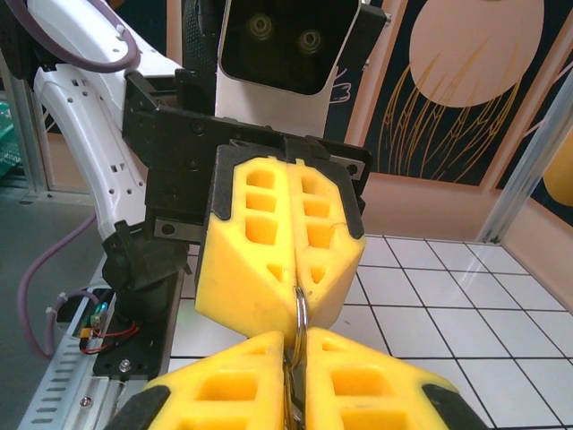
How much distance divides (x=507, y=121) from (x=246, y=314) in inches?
32.71

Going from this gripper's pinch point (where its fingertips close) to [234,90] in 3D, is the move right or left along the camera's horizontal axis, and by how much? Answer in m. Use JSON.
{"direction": "left", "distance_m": 0.024}

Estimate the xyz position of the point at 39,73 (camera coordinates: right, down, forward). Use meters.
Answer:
(-0.257, -0.151, 0.365)

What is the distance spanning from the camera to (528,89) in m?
0.707

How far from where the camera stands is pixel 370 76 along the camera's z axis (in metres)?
0.656

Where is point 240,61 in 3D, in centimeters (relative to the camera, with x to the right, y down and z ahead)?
(-1.8, -6.0, 13.5)

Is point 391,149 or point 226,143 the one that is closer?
point 226,143

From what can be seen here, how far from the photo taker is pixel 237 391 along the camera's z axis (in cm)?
7.2

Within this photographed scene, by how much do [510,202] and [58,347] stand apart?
925 millimetres

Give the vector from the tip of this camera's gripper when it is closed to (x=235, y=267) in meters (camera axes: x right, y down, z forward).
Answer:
(-0.016, -0.021, 0.005)

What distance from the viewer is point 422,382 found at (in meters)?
0.064

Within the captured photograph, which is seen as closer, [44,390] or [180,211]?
[180,211]

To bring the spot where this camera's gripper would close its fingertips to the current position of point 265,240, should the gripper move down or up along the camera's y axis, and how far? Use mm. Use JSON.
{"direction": "up", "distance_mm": 28}

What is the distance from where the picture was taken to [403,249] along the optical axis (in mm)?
734

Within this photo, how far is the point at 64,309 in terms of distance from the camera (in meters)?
0.459

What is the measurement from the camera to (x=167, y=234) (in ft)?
0.546

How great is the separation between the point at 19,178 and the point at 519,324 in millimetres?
964

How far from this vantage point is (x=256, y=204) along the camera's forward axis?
11.6 centimetres

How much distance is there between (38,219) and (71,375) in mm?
330

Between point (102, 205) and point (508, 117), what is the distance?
780 mm

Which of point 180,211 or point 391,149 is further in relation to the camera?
point 391,149

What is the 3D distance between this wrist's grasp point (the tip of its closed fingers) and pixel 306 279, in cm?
1.8

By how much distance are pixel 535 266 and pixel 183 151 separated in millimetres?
885

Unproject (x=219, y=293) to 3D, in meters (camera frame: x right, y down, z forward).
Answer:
(-0.020, 0.022, 0.104)

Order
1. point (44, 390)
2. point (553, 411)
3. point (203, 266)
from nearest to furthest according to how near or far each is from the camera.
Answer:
1. point (203, 266)
2. point (44, 390)
3. point (553, 411)

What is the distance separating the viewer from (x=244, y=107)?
5.94 inches

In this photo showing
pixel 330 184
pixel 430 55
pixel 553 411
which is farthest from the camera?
pixel 430 55
